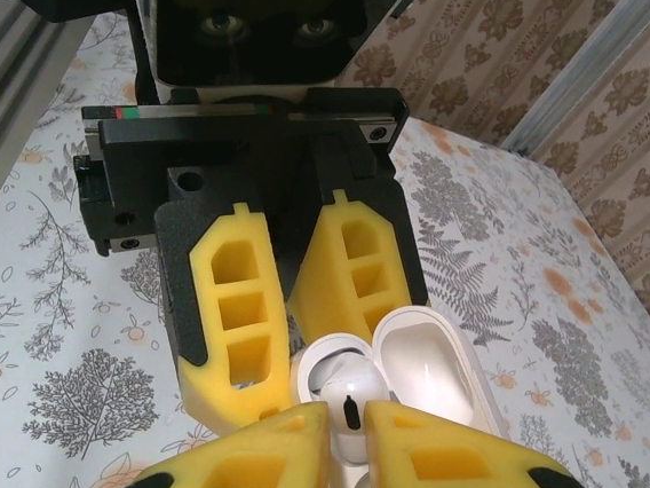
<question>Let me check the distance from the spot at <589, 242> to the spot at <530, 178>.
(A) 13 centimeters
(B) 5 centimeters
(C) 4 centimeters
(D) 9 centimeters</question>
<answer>(A) 13 centimeters</answer>
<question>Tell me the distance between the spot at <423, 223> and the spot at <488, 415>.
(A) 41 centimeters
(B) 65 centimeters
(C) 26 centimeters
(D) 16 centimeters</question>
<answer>(A) 41 centimeters</answer>
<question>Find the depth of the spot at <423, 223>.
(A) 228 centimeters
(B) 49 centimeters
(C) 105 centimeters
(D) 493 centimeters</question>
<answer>(B) 49 centimeters</answer>
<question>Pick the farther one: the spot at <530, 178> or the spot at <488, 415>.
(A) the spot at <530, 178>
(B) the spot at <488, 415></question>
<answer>(A) the spot at <530, 178></answer>
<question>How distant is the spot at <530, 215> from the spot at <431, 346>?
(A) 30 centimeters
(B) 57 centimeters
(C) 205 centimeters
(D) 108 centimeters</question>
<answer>(B) 57 centimeters</answer>
